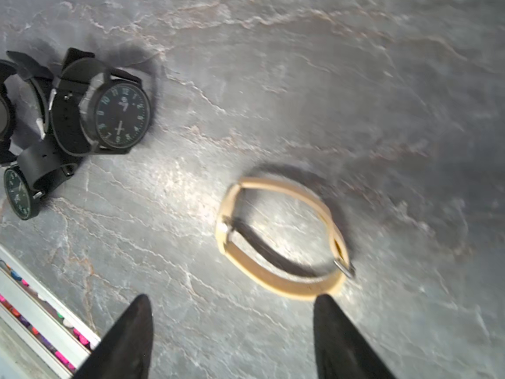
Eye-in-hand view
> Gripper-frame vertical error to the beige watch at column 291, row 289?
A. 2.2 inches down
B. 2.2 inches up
A.
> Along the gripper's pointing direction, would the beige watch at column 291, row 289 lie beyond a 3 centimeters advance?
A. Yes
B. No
A.
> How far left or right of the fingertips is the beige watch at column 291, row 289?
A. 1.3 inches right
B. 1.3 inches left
A.
